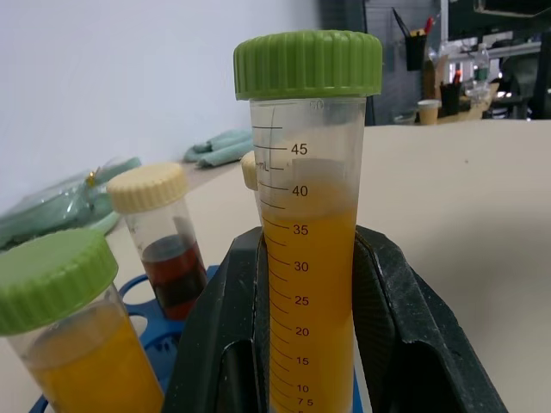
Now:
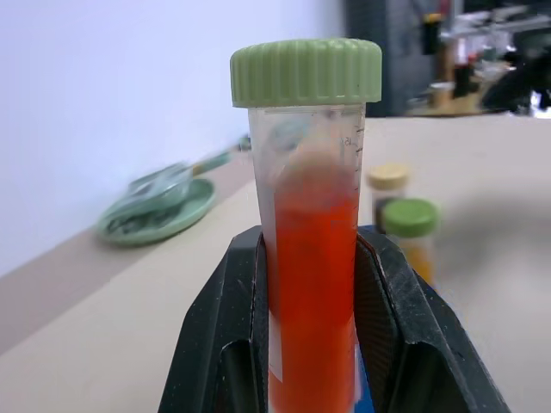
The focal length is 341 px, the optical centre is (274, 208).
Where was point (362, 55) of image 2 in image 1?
on the gripper
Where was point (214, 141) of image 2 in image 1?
[154, 150]
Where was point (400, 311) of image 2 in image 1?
on the gripper
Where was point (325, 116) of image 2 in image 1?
moved
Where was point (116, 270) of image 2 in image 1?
out of view
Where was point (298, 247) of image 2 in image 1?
moved
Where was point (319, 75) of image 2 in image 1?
moved
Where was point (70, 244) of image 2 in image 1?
out of view
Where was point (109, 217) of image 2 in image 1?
out of view
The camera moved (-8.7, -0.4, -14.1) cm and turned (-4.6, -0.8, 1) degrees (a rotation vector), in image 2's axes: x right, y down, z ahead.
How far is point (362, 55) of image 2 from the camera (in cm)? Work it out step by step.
In image 1: it moves with the camera, so can't triangulate
Depth ≈ 6.7 cm
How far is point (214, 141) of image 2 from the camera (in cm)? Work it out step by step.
In image 1: (154, 150)
Lens distortion: small
Corrected for the turn = (154, 150) rotated by (4.6, 0.8, -1) degrees = (156, 124)
Disparity in x = 156 - 214 = -58 px
Pixels from centre = 156 - 274 = -118 px
Depth = (focal length * move right - pixels from centre * move ahead) / disparity = (341 * (-8.7) - (-118) * (-14.1)) / (-58) = (-2966.7 - 1663.8) / (-58) = -4630.5 / (-58) = 79.8 cm
